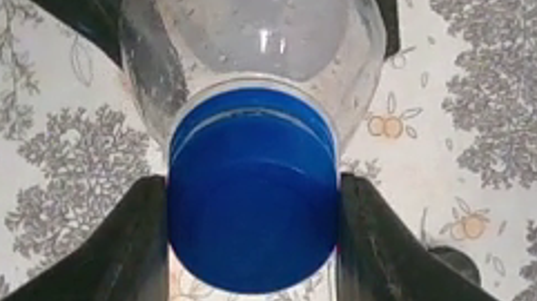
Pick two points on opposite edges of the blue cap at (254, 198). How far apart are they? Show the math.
True size ≈ 3.6 cm
Endpoints: (254, 88), (254, 293)
Apparent size = 293 - 88 = 205 px
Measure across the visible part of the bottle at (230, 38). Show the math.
True size ≈ 5.6 cm
Endpoints: (126, 66), (374, 1)
Apparent size = √((374 - 126)² + (66 - 1)²) = 256 px
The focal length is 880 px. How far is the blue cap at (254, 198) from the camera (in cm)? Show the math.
Distance = focal length × true size / apparent size = 880 × 3.6 / 205 = 15.5 cm
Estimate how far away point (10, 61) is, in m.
0.403
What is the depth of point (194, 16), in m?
0.177
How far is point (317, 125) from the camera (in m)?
0.155
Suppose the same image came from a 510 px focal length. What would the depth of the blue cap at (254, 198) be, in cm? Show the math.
Distance = focal length × true size / apparent size = 510 × 3.6 / 205 = 9.0 cm
